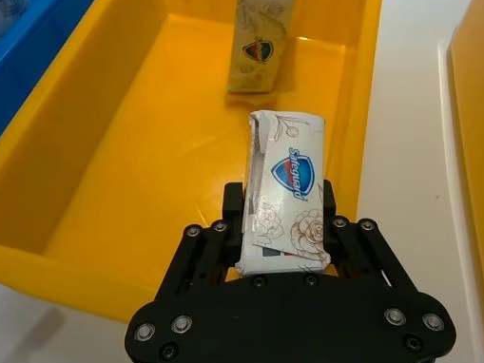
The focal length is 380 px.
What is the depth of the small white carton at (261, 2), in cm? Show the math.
True size ≈ 3.1 cm
Edges: (237, 0), (292, 6)
Size in pixels = sqrt((292 - 237)^2 + (6 - 0)^2) = 55 px
Depth = focal length * true size / size in pixels = 380 * 3.1 / 55 = 21.4 cm
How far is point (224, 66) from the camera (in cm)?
29.6
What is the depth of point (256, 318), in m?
0.105
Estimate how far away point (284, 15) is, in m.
0.215
